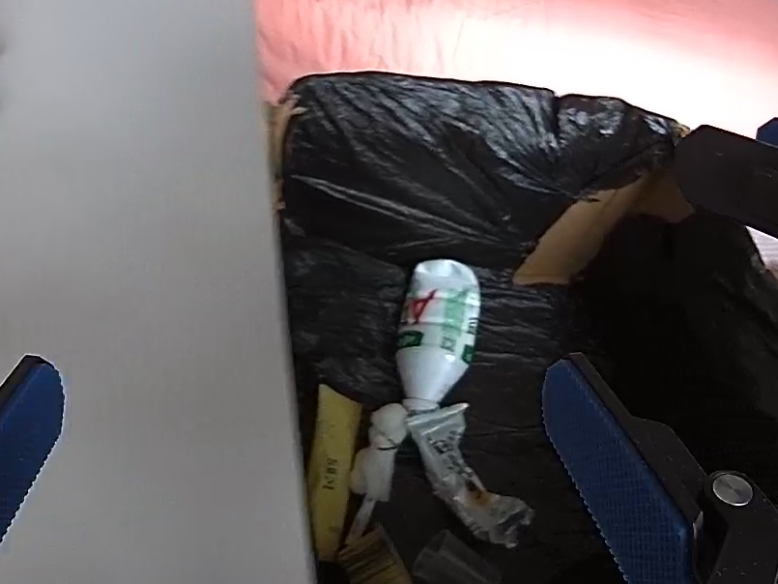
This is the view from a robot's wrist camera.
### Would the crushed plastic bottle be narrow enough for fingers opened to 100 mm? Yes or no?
yes

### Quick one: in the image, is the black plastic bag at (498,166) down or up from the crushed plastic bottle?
up

